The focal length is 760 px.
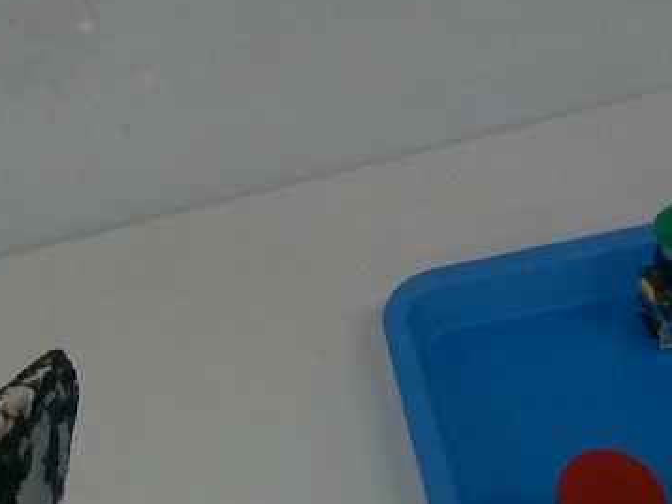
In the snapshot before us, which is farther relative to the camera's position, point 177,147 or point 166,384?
point 177,147

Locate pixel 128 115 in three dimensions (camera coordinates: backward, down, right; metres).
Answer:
(-0.540, -0.099, -0.150)

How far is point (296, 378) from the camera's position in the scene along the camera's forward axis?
1.408 feet

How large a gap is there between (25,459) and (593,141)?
0.521m

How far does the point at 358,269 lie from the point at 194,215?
0.456ft

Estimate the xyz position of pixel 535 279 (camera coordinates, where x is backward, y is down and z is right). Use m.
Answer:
(-0.421, 0.015, 0.110)

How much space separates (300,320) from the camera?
1.514 ft

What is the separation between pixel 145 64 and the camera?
0.526m

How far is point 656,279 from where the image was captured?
1.266ft

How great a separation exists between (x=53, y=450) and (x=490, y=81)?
527mm

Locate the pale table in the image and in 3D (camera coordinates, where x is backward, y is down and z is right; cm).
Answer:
(219,335), at (-46.3, 5.0, -7.1)

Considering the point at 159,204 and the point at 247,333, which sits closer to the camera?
the point at 247,333

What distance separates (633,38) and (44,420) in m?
0.586

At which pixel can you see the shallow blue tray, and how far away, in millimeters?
(462, 375), 410 millimeters

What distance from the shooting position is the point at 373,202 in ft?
1.741

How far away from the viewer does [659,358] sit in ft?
1.305

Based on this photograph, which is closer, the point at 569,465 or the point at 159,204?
the point at 569,465

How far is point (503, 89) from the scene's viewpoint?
0.578 m

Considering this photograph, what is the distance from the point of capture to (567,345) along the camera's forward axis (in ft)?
1.353
